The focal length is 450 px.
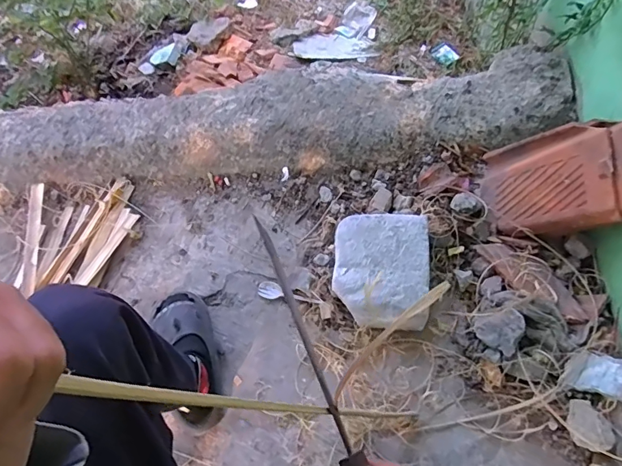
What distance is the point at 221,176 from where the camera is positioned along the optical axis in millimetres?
1170

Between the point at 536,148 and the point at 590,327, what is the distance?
0.383m

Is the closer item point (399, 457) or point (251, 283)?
point (399, 457)

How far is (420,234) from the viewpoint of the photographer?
94.1cm

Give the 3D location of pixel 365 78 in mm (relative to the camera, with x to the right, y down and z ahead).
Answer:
(150, -426, 1237)

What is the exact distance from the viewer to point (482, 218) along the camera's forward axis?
1043mm

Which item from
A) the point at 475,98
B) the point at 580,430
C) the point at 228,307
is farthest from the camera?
the point at 475,98

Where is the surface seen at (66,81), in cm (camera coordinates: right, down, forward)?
(-105.6, -65.3, 194.0)

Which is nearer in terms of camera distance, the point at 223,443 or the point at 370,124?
the point at 223,443

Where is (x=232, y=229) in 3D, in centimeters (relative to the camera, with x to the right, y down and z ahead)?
(-19.4, -0.8, 110.5)

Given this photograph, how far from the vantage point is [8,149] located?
1.163 metres

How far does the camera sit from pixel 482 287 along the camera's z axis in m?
0.958

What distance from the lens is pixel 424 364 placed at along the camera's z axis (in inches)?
35.52

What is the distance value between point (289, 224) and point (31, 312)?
944mm

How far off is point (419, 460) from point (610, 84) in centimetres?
85.0

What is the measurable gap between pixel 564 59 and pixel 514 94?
0.501 ft

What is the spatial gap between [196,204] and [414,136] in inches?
22.81

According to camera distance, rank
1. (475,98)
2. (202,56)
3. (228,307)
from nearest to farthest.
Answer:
(228,307) → (475,98) → (202,56)

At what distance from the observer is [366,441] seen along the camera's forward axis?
84.5cm

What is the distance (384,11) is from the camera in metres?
2.095

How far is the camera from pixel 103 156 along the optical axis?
1.156m

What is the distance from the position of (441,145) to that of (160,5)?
72.81 inches

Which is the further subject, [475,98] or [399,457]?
[475,98]
